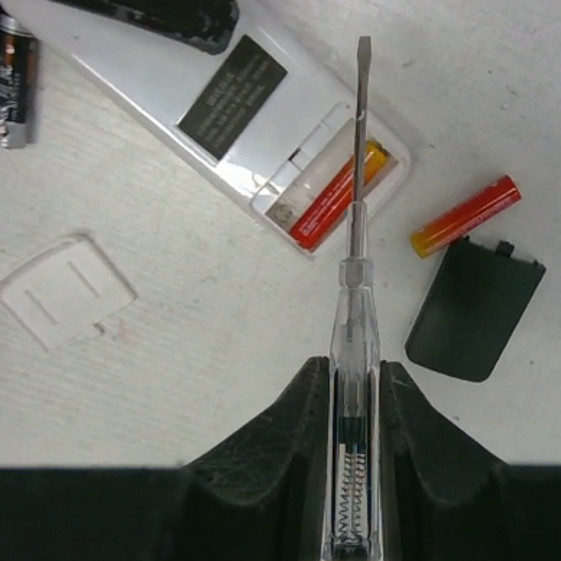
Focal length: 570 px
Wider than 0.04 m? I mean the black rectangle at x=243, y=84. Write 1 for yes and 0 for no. 0
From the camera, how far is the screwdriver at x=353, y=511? 0.118 m
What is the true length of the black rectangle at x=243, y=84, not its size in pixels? 0.036 m
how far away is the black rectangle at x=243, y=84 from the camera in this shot 0.177 m
